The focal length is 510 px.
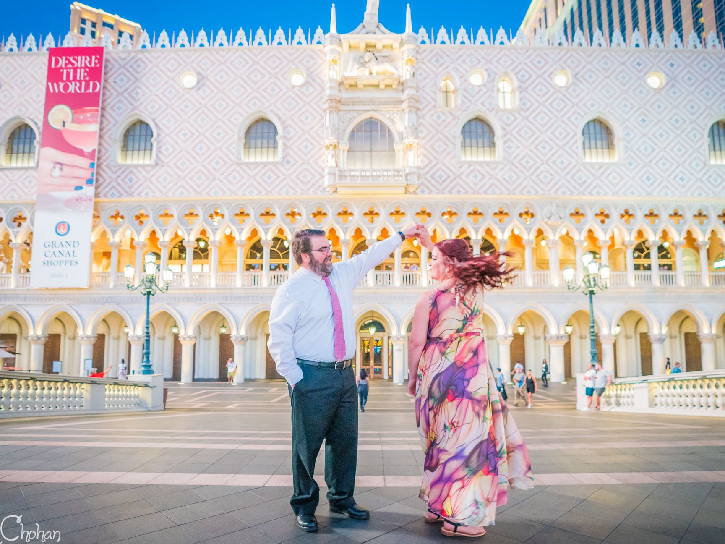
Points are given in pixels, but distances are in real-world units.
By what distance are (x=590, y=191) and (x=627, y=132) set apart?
333cm

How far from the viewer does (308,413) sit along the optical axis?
3.09 m

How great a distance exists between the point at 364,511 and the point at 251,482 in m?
1.25

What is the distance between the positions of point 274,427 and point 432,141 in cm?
1749

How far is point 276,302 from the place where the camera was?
3270mm

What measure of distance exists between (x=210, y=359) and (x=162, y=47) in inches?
591

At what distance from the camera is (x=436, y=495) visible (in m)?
2.95

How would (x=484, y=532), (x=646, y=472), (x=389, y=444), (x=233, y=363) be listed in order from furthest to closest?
1. (x=233, y=363)
2. (x=389, y=444)
3. (x=646, y=472)
4. (x=484, y=532)

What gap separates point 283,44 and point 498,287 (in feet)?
77.8

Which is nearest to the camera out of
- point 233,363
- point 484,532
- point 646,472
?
point 484,532

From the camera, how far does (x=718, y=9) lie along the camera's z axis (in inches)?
1119

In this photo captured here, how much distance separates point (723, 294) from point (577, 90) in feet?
36.6

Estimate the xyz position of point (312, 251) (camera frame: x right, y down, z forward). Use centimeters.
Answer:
(-32, -14, 332)

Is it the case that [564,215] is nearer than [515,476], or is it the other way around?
[515,476]

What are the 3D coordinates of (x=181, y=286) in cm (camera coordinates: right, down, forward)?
(-803, 64, 2278)

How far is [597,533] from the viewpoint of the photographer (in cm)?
277

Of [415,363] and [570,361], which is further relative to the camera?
[570,361]

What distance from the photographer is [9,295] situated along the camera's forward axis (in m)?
22.7

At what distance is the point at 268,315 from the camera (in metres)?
25.1

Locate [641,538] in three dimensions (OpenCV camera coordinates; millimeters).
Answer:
(1497, 1429, 2690)

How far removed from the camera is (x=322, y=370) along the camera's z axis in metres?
3.14

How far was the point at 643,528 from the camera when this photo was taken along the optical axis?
9.28ft
